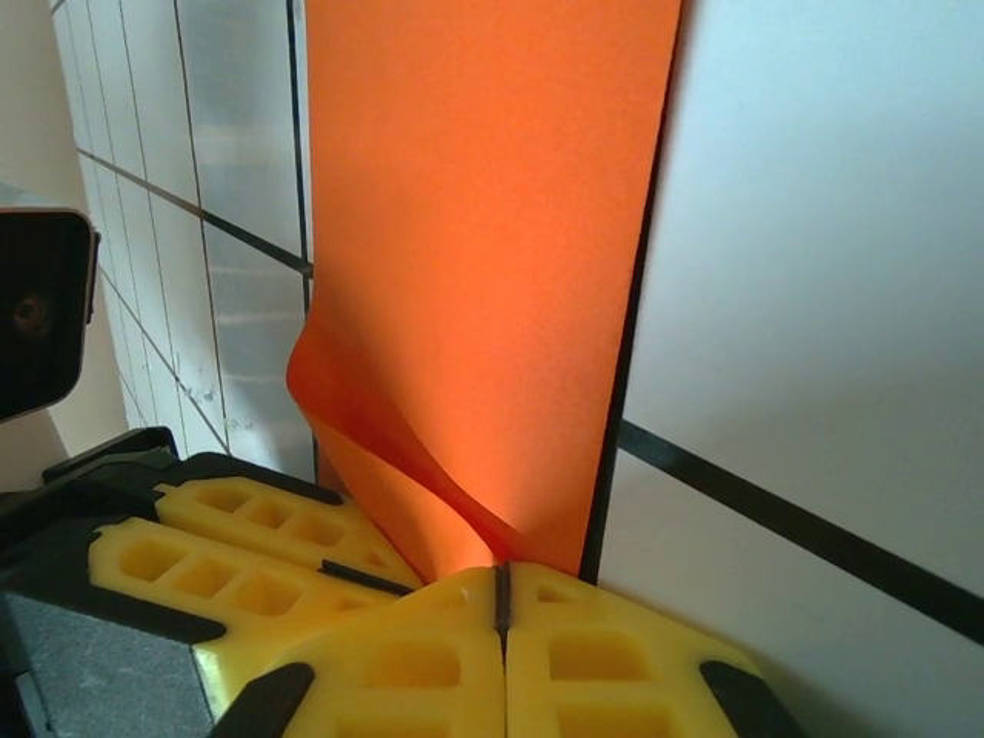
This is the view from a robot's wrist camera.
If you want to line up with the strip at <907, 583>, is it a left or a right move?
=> Right, no doubt.
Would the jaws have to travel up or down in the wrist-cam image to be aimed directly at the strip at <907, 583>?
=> Up in the wrist-cam view.
